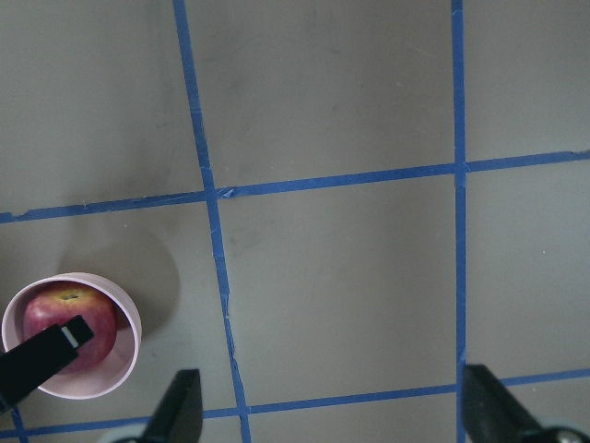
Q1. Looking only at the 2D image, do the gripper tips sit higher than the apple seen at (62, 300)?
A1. No.

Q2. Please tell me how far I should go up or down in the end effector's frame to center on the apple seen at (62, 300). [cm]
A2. Down: 3.1 centimetres.

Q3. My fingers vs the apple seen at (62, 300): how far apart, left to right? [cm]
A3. Left: 21.8 centimetres.

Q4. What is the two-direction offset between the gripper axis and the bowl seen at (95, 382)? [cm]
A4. Left: 20.6 centimetres / down: 11.9 centimetres.

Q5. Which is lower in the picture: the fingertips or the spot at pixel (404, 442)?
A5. The spot at pixel (404, 442).

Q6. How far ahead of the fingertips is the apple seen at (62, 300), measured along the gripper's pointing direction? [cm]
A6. 20.6 centimetres.

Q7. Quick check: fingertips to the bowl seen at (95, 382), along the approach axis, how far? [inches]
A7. 9.2 inches.

